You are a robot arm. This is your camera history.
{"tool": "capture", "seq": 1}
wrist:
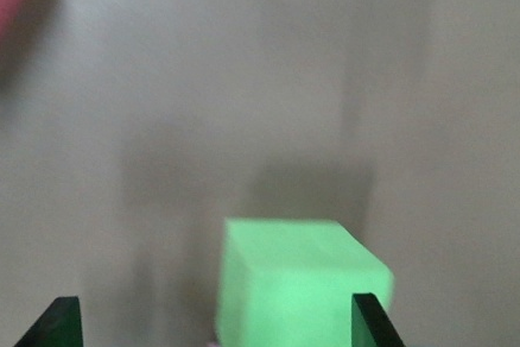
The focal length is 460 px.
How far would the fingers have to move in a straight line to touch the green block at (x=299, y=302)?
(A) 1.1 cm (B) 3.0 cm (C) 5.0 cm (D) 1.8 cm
(B)
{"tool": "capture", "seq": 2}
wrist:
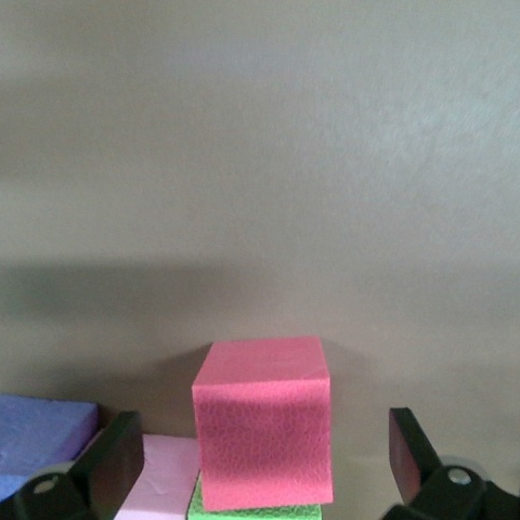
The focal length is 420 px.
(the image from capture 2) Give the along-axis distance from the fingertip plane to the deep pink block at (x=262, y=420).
1.0 cm
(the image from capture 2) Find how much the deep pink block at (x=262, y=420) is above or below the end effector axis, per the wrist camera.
down 0.8 cm
